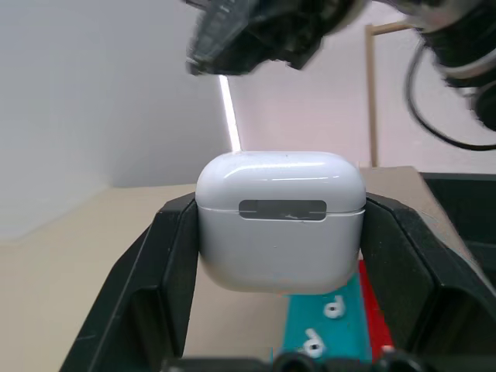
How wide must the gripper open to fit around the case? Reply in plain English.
The case: about 4.6 cm.

